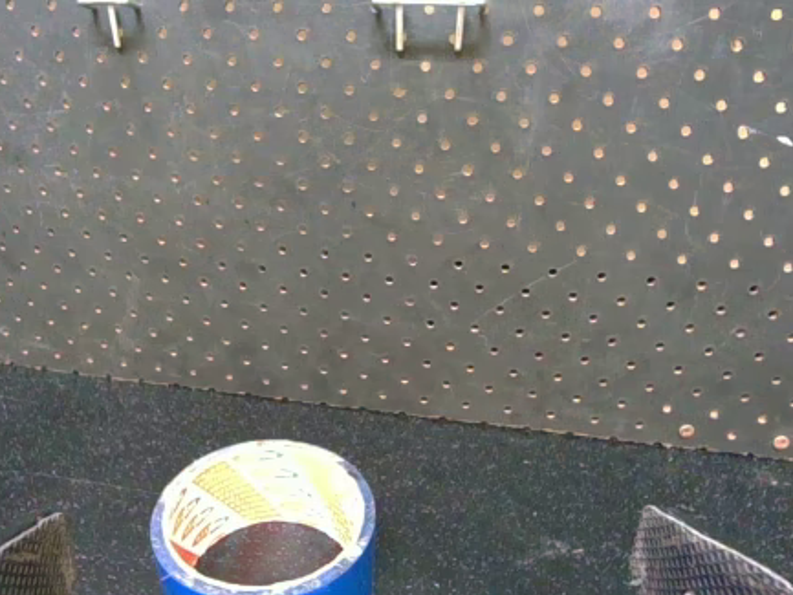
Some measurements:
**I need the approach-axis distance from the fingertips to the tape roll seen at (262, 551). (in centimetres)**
Roughly 13.4 cm.

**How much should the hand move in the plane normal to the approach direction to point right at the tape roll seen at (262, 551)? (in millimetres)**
Move 47 mm to the left and 158 mm down.

